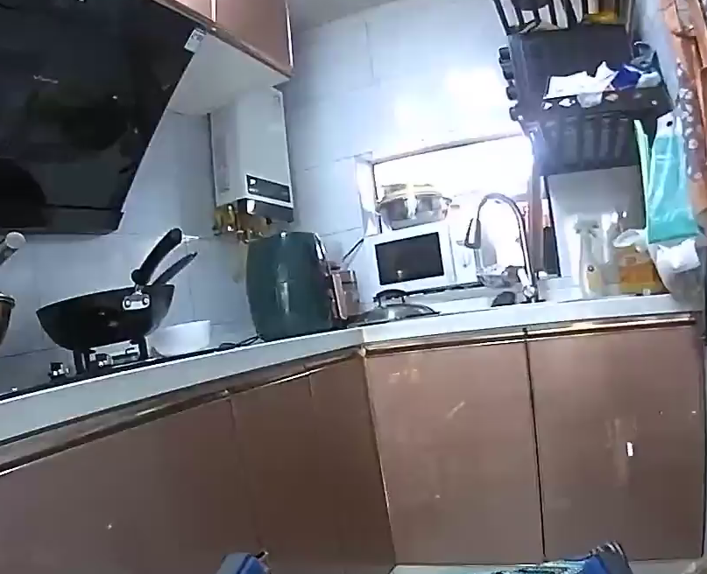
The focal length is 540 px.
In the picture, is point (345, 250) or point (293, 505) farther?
point (345, 250)

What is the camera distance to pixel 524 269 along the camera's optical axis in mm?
1769

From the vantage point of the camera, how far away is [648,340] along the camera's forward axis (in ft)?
3.809

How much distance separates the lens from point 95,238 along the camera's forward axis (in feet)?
4.513

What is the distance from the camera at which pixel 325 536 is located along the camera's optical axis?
1.118 m

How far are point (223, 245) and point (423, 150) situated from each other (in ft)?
2.764

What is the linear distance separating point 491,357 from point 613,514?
0.531m

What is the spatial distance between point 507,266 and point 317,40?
1.327 m

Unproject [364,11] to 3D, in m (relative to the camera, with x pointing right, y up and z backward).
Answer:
(0.011, 1.233, -2.164)

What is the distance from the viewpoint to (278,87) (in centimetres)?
226.2

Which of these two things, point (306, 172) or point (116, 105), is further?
point (306, 172)

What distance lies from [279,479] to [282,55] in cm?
129.8

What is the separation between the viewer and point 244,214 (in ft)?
6.229

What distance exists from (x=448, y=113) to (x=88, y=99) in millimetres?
1359

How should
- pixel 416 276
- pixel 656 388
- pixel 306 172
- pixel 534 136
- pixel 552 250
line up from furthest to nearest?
1. pixel 306 172
2. pixel 416 276
3. pixel 552 250
4. pixel 534 136
5. pixel 656 388

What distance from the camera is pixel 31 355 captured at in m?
1.133

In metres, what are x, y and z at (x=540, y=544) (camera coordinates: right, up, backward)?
(0.501, -0.681, -1.257)

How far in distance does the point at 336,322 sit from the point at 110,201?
740 millimetres

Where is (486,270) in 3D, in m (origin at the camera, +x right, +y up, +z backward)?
(0.455, 0.064, -1.827)

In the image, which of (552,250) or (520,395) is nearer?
(520,395)

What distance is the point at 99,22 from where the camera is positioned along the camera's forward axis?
98.4cm

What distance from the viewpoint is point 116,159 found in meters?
1.280

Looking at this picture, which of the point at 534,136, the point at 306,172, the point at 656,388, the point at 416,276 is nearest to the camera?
the point at 656,388
